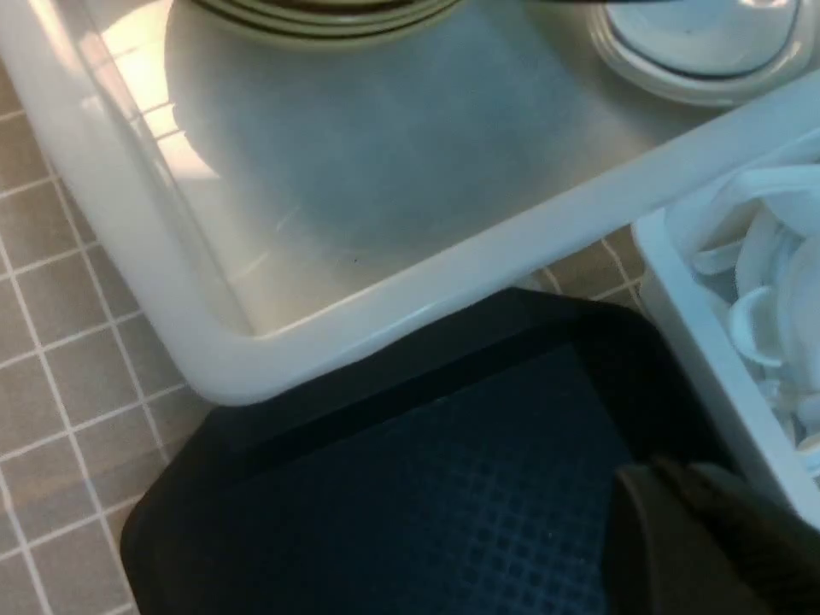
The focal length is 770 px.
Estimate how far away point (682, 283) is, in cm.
34.7
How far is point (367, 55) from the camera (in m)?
0.474
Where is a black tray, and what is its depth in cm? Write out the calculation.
Pixel: (393, 492)
Edges: (180, 454), (725, 451)
Span in pixels = sqrt((725 - 180)^2 + (454 - 451)^2) = 545 px
Actual span: about 27.8 cm
Distance from the camera = focal length * actual span / span in pixels = 770 * 27.8 / 545 = 39.3 cm
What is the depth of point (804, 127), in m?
0.316
